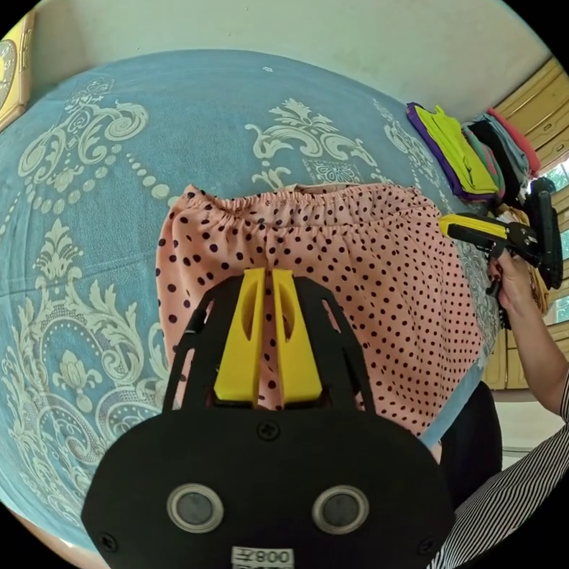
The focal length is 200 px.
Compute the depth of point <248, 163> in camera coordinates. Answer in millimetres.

Estimated at 245 millimetres.

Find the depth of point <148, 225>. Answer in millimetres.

Depth: 184 millimetres.

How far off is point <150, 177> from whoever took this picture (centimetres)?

Estimated at 19.2 centimetres.

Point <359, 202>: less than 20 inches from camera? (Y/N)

Y

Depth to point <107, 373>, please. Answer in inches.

Looks like 5.5 inches.

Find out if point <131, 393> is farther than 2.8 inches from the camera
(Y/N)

Y

